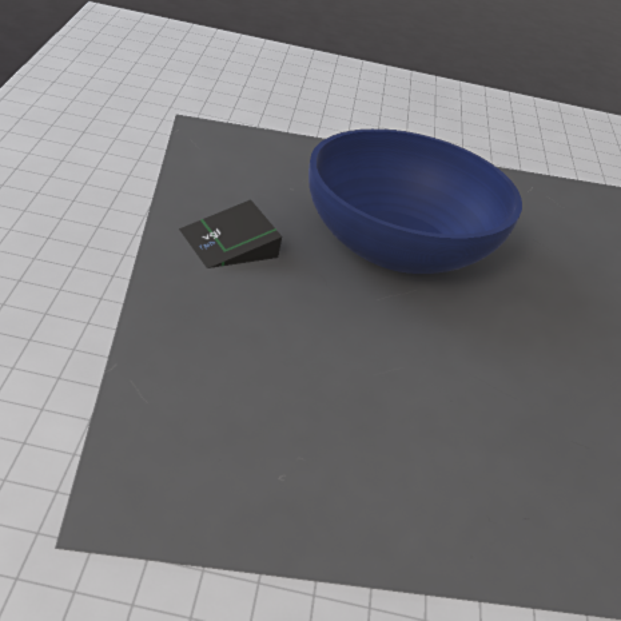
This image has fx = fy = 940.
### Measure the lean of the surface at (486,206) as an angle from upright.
28°

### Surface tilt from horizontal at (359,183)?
47°

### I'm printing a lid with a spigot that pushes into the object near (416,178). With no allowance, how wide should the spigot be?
13.0 cm

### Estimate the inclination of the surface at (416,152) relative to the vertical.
14°

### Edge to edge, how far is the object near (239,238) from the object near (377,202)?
2.8 cm

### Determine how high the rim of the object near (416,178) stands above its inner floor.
4.7 cm

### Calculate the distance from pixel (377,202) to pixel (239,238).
12.1 cm

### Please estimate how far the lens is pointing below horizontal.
36°

